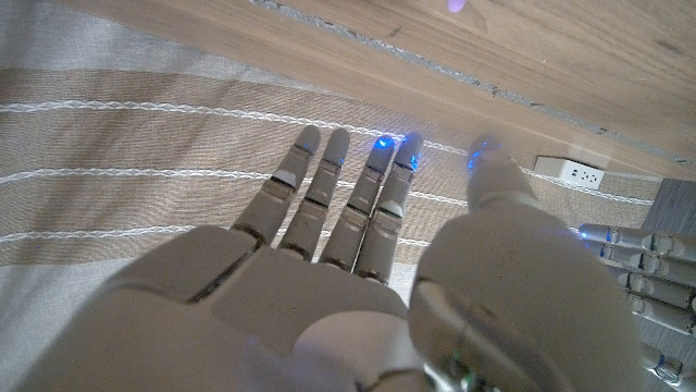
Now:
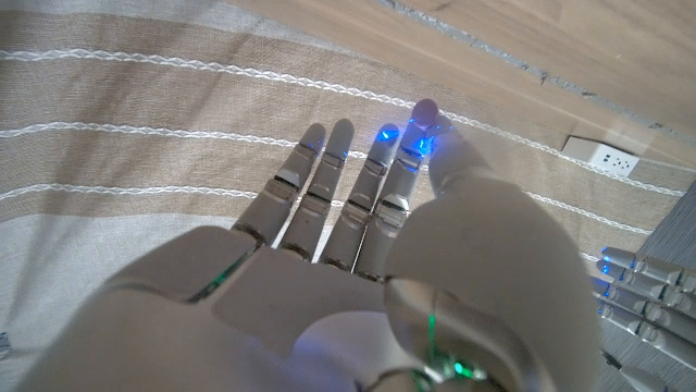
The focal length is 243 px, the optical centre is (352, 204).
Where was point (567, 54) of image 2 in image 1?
[506, 65]
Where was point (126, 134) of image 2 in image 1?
[112, 176]
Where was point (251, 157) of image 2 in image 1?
[237, 192]
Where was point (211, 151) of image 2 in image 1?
[197, 189]
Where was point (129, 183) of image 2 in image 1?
[112, 225]
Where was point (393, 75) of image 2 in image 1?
[369, 110]
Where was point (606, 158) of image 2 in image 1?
[574, 172]
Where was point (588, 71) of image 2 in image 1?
[528, 80]
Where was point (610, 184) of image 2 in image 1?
[584, 198]
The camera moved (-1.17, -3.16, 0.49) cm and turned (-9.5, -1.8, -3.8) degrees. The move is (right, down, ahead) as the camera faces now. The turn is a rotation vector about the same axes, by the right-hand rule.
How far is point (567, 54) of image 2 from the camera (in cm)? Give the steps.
Match in image 1: (506, 65)
Lens distortion: small, but non-square pixels can throw off triangulation
Depth by eye ≈ 17.7 cm
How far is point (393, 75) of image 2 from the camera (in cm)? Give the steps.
Match in image 1: (369, 110)
Lens distortion: small, but non-square pixels can throw off triangulation
Depth by eye ≈ 45.1 cm
